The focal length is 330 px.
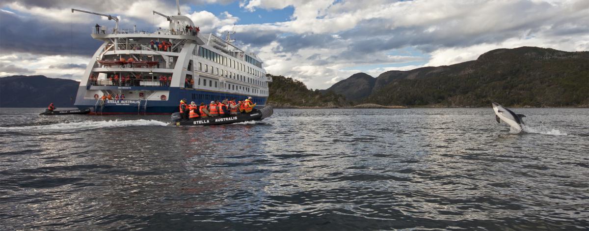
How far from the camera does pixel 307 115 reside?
56406 millimetres

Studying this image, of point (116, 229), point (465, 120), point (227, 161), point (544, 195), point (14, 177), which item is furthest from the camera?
point (465, 120)

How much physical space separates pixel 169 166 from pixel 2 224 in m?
4.71

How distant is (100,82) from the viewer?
136 feet

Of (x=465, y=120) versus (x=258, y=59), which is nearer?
(x=465, y=120)

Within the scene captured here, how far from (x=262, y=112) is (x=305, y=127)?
5293 millimetres

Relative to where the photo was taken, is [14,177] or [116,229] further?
[14,177]

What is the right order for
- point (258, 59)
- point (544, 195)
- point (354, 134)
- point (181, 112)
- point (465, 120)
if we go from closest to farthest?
point (544, 195), point (354, 134), point (181, 112), point (465, 120), point (258, 59)

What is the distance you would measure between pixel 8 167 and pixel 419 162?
12.0m

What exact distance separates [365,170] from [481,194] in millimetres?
3036

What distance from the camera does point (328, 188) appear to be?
23.5 ft

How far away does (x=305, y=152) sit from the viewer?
1277 centimetres

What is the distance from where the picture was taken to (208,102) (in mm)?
48781

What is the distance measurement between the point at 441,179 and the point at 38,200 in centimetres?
852

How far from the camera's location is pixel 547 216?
5.35 metres

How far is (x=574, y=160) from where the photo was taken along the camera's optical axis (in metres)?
10.6

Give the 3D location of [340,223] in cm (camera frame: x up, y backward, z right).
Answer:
(-165, -511, 70)

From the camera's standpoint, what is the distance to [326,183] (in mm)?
7680

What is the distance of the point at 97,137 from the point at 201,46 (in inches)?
1270

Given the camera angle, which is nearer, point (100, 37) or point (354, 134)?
point (354, 134)

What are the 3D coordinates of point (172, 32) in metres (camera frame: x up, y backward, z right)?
(11.32, -45.50, -16.66)

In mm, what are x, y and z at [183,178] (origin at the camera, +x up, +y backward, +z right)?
(-1520, -8125, -2689)

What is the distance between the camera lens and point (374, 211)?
5.66 meters
